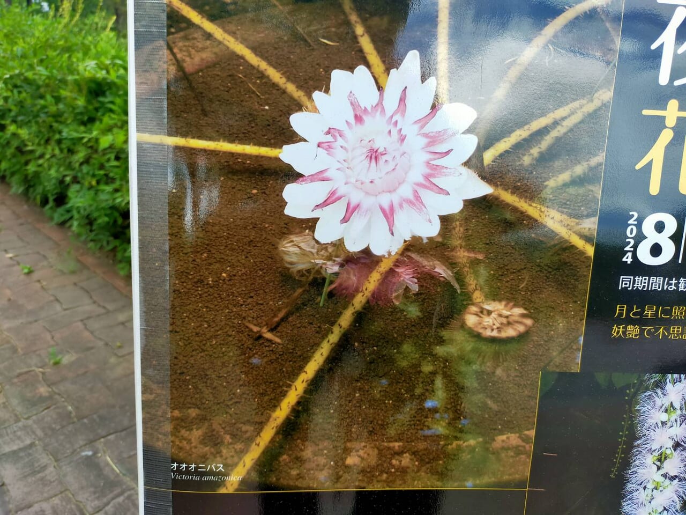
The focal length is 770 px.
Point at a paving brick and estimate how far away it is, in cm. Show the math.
Position in the image: (90, 429)
Edge pixels: (46, 448), (134, 410)
Span in the image = √((134 − 46)² + (448 − 410)²) = 96 px
Actual span ≈ 18.0 cm
Distance from the camera = focal length × actual span / span in the image = 770 × 18.0 / 96 = 144.4 cm
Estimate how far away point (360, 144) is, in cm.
75.4
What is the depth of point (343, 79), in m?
0.75
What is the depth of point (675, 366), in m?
0.82
